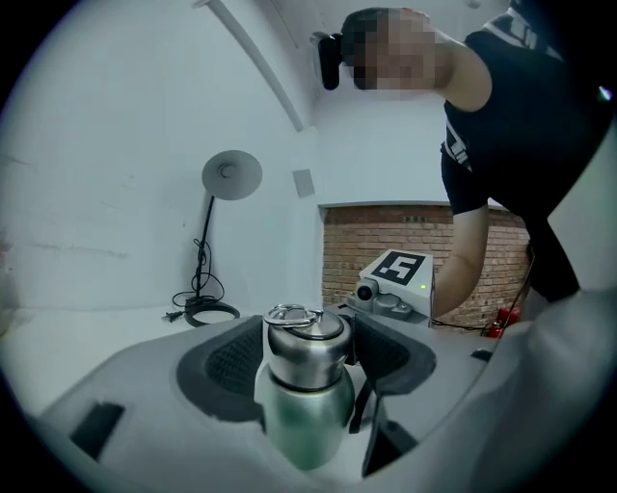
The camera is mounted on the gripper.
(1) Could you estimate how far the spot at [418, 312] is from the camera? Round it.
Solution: 12 cm
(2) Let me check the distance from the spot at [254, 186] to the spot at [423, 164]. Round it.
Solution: 130 cm
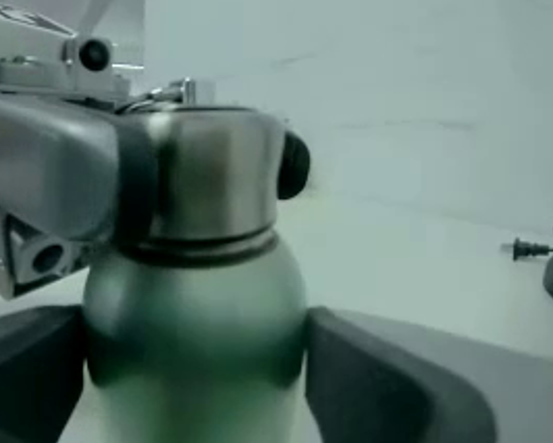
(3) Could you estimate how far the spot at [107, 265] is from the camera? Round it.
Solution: 8 cm
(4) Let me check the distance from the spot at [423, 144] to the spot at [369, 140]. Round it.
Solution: 10 cm
